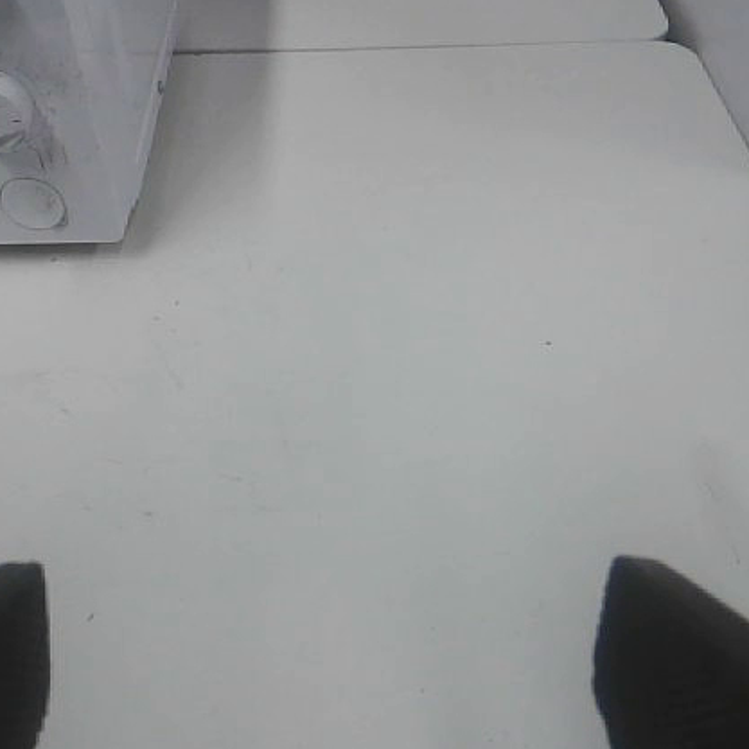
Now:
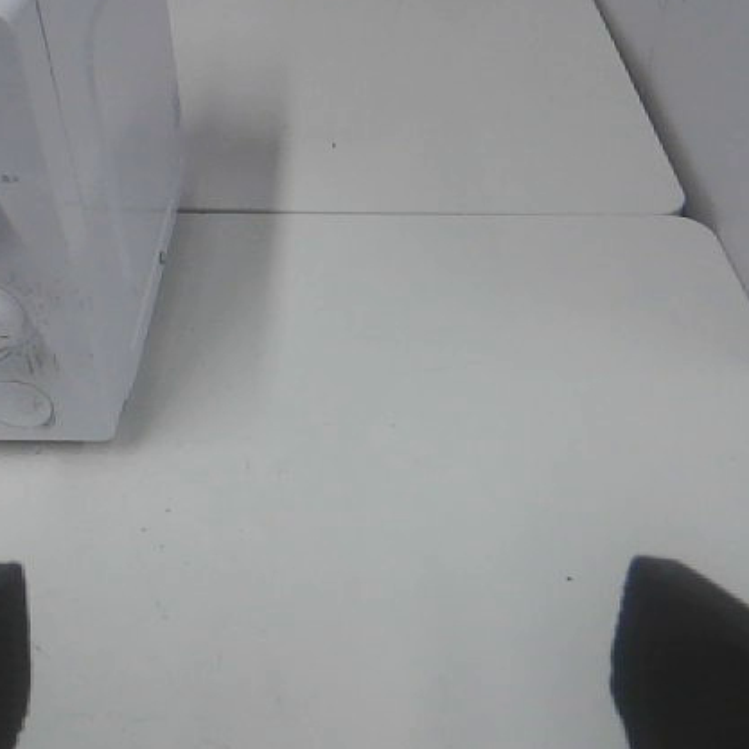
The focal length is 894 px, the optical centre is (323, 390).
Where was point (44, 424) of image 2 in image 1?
[57, 225]
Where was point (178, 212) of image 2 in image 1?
[175, 50]
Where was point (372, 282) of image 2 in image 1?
[365, 108]
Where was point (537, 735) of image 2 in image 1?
[519, 463]
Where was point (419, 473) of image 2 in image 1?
[411, 265]
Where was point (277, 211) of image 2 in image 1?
[271, 49]
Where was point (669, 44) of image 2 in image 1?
out of view
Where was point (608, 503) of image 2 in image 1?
[587, 283]
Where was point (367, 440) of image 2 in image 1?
[361, 240]
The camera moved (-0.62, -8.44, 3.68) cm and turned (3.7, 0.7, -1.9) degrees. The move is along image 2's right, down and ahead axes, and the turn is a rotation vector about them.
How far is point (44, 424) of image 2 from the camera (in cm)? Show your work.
In image 1: (57, 225)
Lens distortion: small
Without the rotation = (57, 225) rotated by (-3.7, -0.7, 1.9) degrees = (52, 275)
Parallax in y = 275 - 424 = -149 px
Pixels from centre = 275 - 390 = -115 px
Depth = (focal length * move down - pixels from centre * move ahead) / parallax = (894 * (-8.44) - (-115) * 3.68) / (-149) = (-7545.36 - (-423.2)) / (-149) = -7122.16 / (-149) = 47.8 cm
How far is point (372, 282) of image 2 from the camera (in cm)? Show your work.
In image 1: (365, 108)
Lens distortion: small
Without the rotation = (365, 108) rotated by (-3.7, -0.7, 1.9) degrees = (362, 172)
Parallax in y = 172 - 282 = -110 px
Pixels from centre = 172 - 390 = -218 px
Depth = (focal length * move down - pixels from centre * move ahead) / parallax = (894 * (-8.44) - (-218) * 3.68) / (-110) = (-7545.36 - (-802.24)) / (-110) = -6743.12 / (-110) = 61.3 cm
